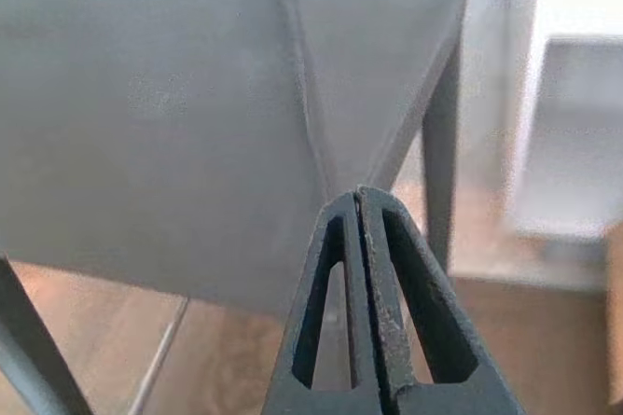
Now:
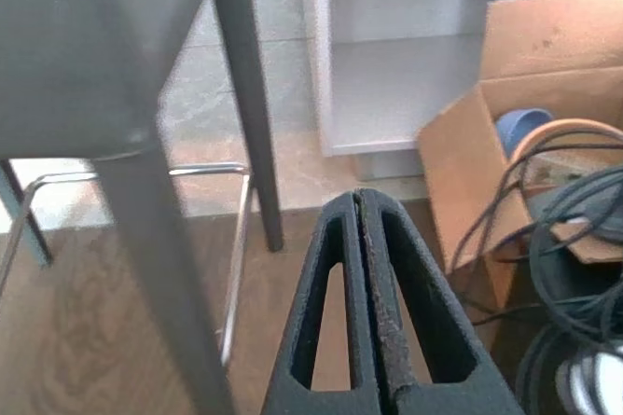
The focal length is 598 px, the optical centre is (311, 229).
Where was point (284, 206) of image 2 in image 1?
[452, 268]
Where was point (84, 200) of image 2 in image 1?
hidden
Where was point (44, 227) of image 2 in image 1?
hidden
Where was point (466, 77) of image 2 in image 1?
out of view
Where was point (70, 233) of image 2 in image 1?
hidden
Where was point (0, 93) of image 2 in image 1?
[219, 272]
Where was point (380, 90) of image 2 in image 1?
[575, 169]
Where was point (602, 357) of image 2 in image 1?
out of view
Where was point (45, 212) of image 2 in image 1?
hidden
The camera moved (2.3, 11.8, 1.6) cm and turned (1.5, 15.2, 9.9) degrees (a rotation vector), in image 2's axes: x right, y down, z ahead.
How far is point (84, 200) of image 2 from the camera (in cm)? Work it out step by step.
Same point in image 1: hidden, so can't triangulate
Estimated depth ≈ 106.0 cm
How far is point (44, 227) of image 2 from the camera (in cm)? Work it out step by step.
Same point in image 1: hidden, so can't triangulate
Estimated depth ≈ 102.3 cm
